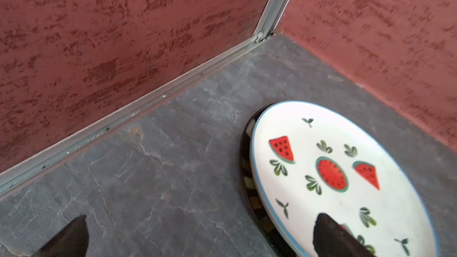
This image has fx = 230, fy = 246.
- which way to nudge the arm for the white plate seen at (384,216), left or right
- Right
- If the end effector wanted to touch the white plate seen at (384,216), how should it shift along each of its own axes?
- 20.3 cm to the right, 13.2 cm down, 10.4 cm forward
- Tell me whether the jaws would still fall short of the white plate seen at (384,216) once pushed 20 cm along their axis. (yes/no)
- No
